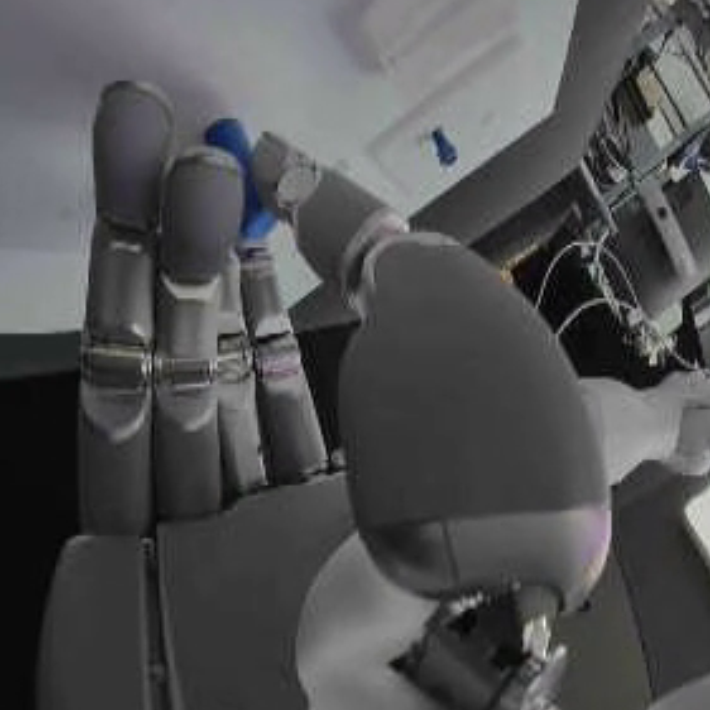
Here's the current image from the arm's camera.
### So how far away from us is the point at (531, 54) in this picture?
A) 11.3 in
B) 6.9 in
B

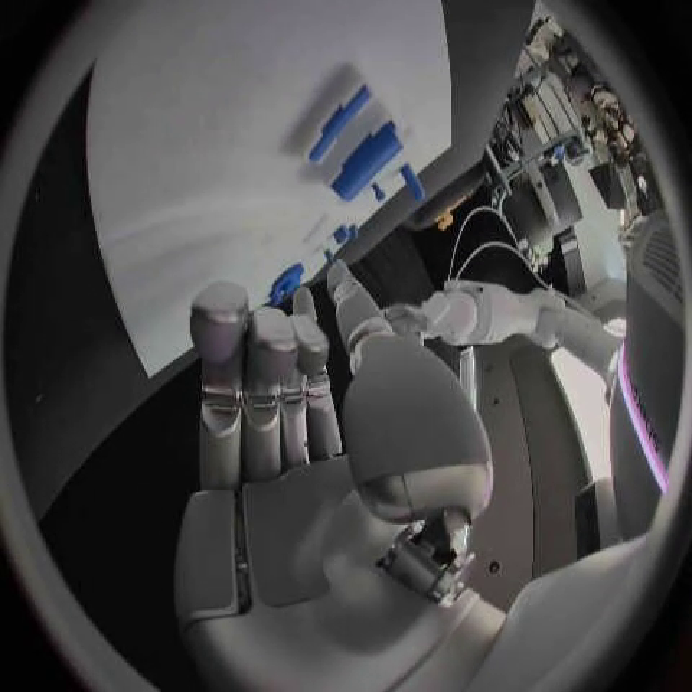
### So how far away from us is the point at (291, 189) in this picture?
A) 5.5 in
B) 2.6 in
A

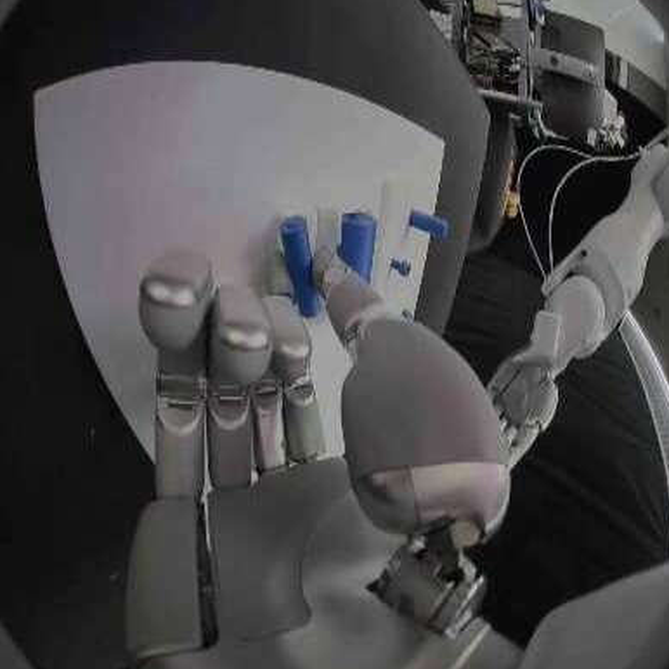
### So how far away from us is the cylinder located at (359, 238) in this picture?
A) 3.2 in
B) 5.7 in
B

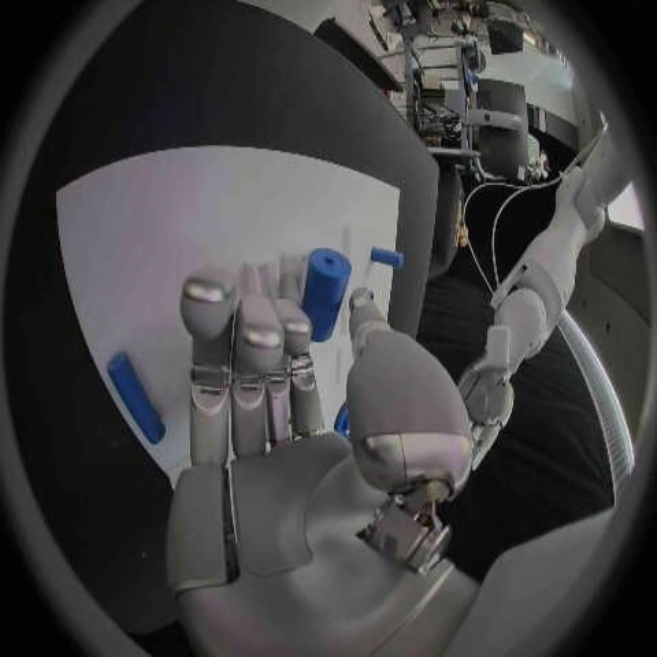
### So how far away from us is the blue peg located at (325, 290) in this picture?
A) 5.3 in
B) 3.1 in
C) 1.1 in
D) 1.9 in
A

